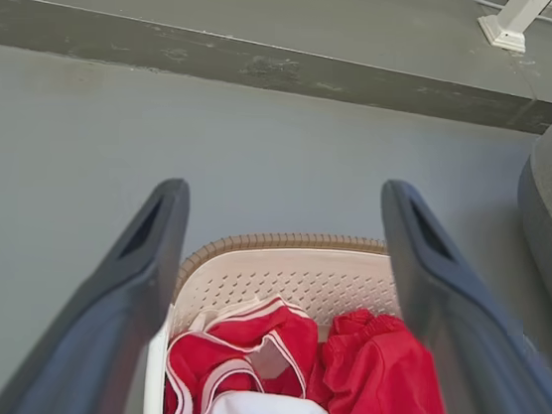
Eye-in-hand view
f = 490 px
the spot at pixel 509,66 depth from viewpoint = 78.5 cm
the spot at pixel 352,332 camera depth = 46.9 cm
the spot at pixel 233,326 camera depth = 43.8 cm
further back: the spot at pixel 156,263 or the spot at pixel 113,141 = the spot at pixel 113,141
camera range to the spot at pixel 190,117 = 60.4 cm
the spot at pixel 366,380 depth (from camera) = 42.0 cm
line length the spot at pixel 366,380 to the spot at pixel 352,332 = 5.6 cm
